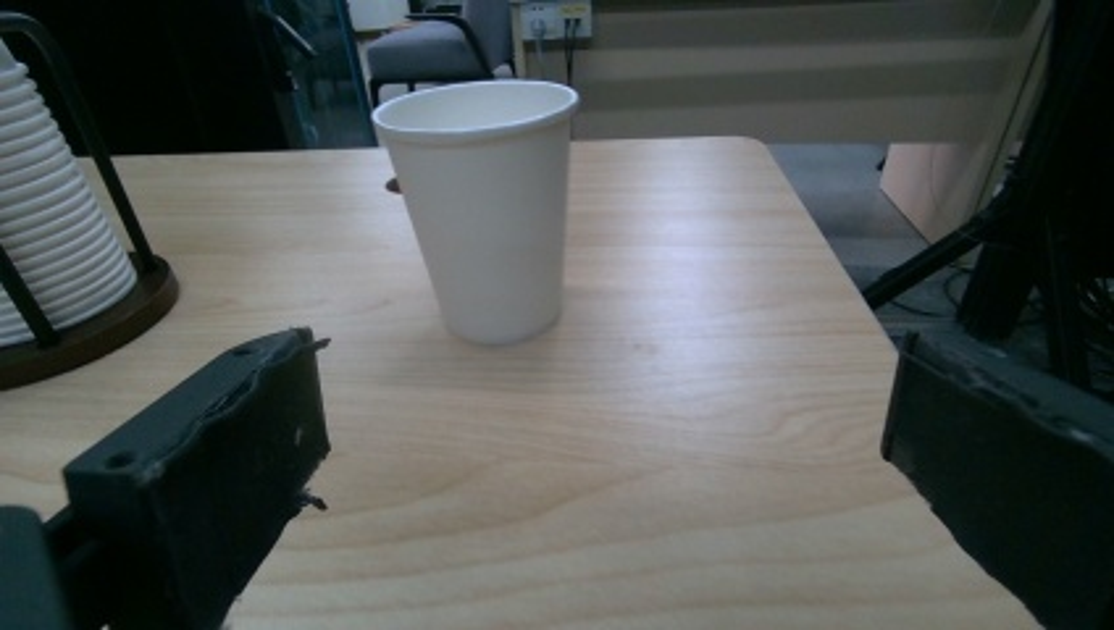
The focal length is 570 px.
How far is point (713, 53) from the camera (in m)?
1.37
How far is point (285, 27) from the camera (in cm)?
139.1
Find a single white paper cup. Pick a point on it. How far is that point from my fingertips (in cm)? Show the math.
Where the fingertips would meet: at (600, 347), depth ≈ 11.2 cm
Single white paper cup: at (482, 206), depth ≈ 19.7 cm
Ahead = object depth - fingertip depth = 19.7 - 11.2 = 8.5 cm
Right of the fingertips ≈ -3.4 cm
Down from the fingertips ≈ -4.4 cm
Straight-line distance = √(ahead² + right² + down²) = √(8.5² + (-3.4)² + (-4.4)²) = 10.2 cm
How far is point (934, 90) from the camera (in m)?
1.36
